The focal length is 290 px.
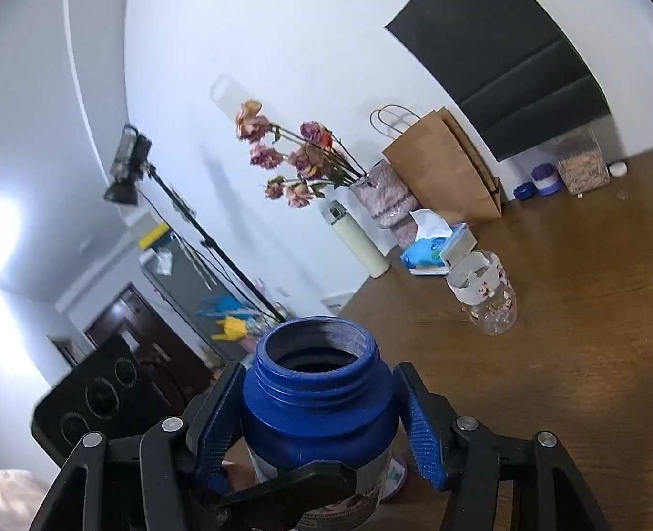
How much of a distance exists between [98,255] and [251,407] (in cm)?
485.0

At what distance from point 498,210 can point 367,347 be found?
593mm

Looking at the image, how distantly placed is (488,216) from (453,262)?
168 mm

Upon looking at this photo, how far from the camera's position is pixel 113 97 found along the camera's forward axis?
4.554 ft

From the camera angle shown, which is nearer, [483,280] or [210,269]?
[483,280]

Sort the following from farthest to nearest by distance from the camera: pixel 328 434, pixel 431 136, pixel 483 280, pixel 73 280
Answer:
pixel 73 280, pixel 431 136, pixel 483 280, pixel 328 434

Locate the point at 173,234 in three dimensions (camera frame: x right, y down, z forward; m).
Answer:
(-1.604, -0.353, 2.793)

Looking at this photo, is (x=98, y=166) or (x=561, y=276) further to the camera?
(x=98, y=166)

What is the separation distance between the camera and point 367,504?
0.309 ft

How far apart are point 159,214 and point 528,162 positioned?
10.759 feet

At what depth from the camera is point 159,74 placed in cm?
108.1

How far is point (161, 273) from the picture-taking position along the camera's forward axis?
265.2cm

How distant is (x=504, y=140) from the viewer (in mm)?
404

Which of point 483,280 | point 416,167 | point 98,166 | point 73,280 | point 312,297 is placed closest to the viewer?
point 483,280

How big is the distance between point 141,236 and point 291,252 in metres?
2.679

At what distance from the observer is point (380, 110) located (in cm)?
65.2

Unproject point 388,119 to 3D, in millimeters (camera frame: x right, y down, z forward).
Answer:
(154, -366, 657)

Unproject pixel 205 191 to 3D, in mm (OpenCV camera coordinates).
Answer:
(-736, -468, 1658)

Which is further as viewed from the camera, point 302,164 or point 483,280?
point 302,164

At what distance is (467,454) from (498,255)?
47.3cm

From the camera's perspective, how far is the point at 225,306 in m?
2.651

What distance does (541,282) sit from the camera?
316 millimetres

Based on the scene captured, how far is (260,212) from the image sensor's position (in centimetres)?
140.9
